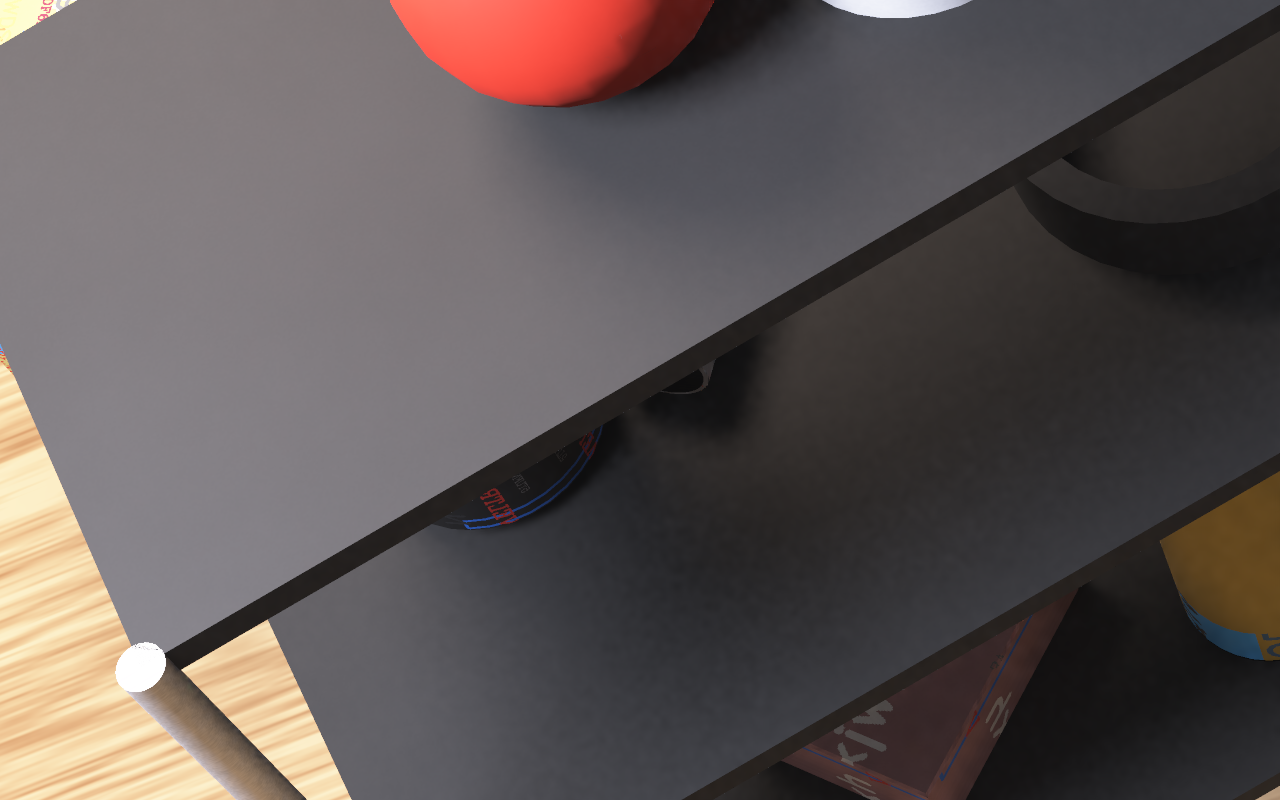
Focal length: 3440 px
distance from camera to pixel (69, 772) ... 105.8 centimeters
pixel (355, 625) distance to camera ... 85.2 centimeters
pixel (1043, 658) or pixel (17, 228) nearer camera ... Pixel (17, 228)
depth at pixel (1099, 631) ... 97.1 centimeters
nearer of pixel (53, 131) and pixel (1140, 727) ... Pixel (53, 131)
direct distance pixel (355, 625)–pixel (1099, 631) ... 23.3 centimeters
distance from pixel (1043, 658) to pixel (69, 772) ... 30.5 centimeters
